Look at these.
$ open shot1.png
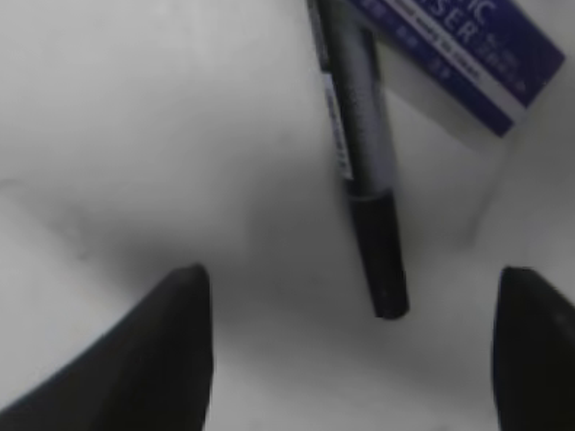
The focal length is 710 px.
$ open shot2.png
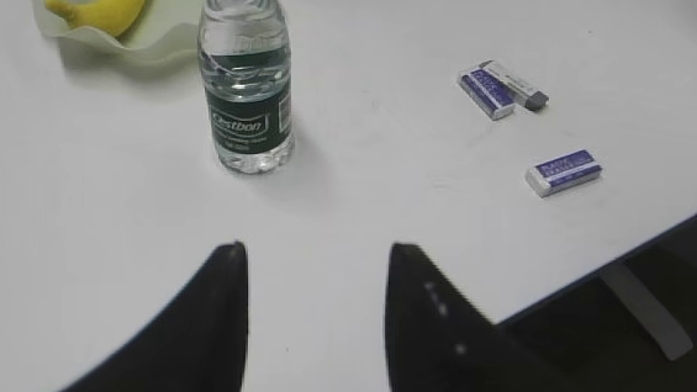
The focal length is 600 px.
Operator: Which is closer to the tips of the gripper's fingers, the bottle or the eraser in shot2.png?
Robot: The bottle
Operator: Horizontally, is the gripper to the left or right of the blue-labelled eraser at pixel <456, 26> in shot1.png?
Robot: Left
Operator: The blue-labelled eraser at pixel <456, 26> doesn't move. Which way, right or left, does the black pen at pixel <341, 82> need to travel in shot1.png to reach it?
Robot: Right
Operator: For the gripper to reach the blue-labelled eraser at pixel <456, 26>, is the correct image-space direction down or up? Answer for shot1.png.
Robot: Up
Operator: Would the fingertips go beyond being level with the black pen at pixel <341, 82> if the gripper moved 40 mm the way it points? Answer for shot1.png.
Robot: Yes
